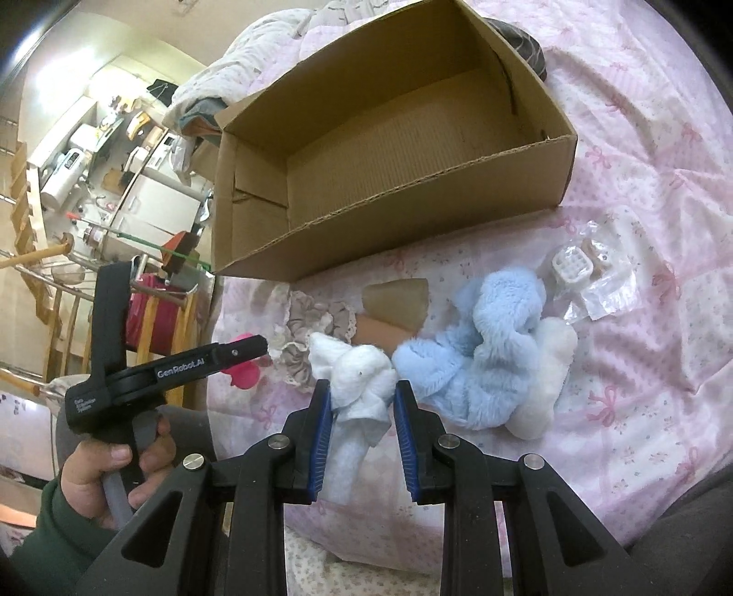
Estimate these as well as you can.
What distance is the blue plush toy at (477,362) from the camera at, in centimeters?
approximately 12.4 cm
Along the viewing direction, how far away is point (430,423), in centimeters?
approximately 8.7 cm
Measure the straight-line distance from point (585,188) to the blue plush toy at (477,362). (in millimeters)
approximately 166 mm
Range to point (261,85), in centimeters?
approximately 46.7 cm
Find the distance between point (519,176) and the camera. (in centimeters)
approximately 12.2 cm
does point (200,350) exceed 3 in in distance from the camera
yes
